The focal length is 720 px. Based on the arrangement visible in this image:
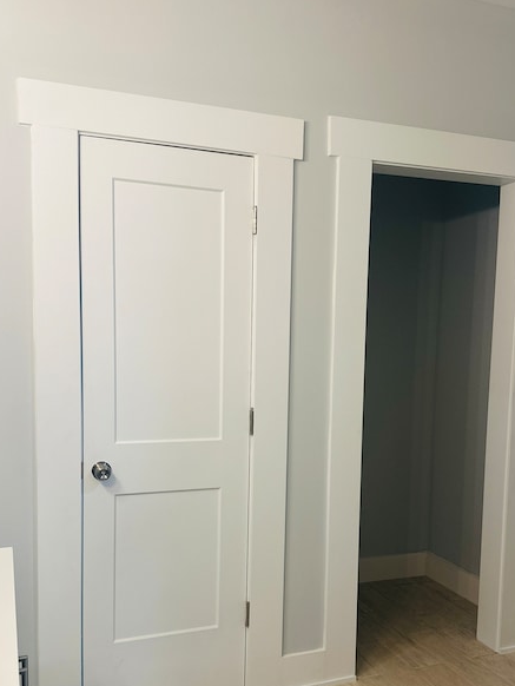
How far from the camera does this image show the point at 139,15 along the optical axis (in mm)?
2459

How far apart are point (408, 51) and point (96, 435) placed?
1844 mm

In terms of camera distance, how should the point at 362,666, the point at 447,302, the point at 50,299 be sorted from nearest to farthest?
1. the point at 50,299
2. the point at 362,666
3. the point at 447,302

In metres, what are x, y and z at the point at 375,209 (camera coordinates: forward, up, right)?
(3.96, 0.72, 0.64)

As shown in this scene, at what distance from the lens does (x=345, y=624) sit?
9.12 ft

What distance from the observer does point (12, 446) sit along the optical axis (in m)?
2.35

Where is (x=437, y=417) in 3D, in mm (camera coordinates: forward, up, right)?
(4028, -425, 1025)

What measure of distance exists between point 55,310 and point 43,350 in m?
0.14

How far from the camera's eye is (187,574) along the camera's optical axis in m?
2.57

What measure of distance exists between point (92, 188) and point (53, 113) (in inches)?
9.6

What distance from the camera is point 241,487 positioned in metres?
2.63

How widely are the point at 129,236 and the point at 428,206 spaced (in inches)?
84.1

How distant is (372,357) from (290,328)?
1.40 meters

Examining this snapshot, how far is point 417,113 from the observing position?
283 centimetres

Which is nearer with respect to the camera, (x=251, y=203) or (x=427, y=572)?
(x=251, y=203)

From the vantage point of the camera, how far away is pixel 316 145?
2.68 meters

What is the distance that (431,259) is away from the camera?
4.03m

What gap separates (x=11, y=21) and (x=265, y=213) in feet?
3.23

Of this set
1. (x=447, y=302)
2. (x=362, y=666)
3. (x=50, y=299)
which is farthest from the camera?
(x=447, y=302)

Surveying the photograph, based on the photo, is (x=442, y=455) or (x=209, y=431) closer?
(x=209, y=431)

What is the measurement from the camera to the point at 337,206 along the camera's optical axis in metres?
2.71

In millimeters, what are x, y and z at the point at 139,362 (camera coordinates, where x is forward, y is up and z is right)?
(2495, -69, -405)

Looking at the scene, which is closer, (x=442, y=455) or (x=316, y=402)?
(x=316, y=402)
